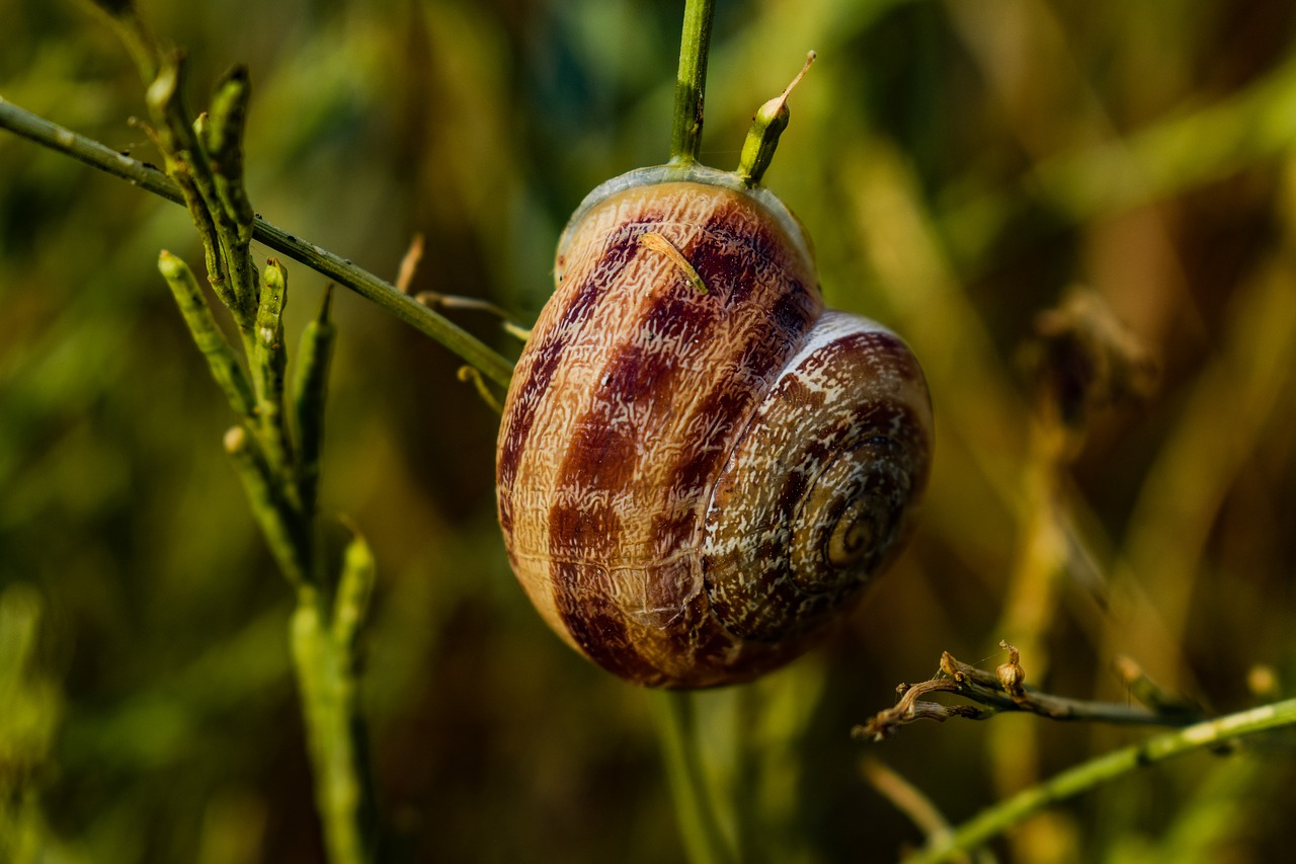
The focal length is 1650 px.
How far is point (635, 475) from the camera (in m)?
0.097
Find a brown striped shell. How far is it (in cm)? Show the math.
Position in the image: (703, 435)
Opposite edges: (691, 166), (711, 684)
Apparent size = sqrt((711 - 691)^2 + (684 - 166)^2) = 518 px
Physical size ≈ 3.1 cm
Depth = focal length * physical size / apparent size = 1650 * 3.1 / 518 = 9.9 cm
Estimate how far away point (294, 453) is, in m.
0.110
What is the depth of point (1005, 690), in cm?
9.9
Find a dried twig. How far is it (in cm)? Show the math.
Position in the image: (1009, 699)
Opposite edges: (855, 728), (1199, 712)
Apparent size = sqrt((1199 - 855)^2 + (728 - 712)^2) = 344 px
Physical size ≈ 2.1 cm
Depth = focal length * physical size / apparent size = 1650 * 2.1 / 344 = 10.1 cm
